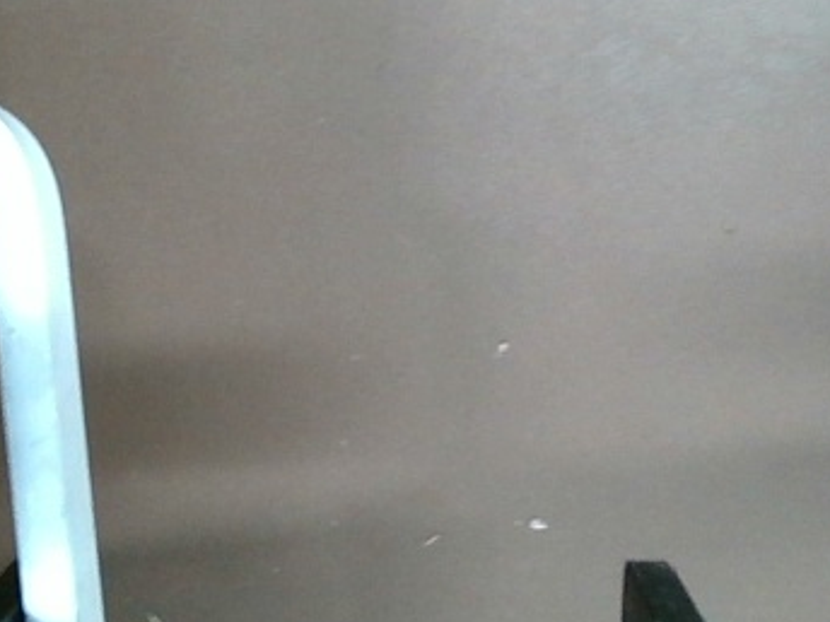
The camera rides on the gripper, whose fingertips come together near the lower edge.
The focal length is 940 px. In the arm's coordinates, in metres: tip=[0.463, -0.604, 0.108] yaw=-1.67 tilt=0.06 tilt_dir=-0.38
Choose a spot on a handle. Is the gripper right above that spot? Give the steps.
Handle: pixel (42, 396)
Where the gripper would land: (365, 454)
Gap right in the picture ≈ -0.037 m
Gap up in the picture ≈ 0.047 m
Picture right, in the arm's axes = (cos(yaw), sin(yaw)) = (cos(-1.67), sin(-1.67)) = (-0.099, -0.995)
Picture up, in the arm's axes = (-sin(yaw), cos(yaw)) = (0.995, -0.099)
Move = gap right · picture right + gap up · picture up = -0.037 · (-0.099, -0.995) + 0.047 · (0.995, -0.099) = (0.050, 0.032) m
New position = tip + move = (0.463, -0.604) + (0.050, 0.032) = (0.513, -0.572) m
Distance to move = √(0.050² + 0.032²) = 0.059 m
Lined up (within 0.02 m)? 0.059 ≥ 0.02, so no
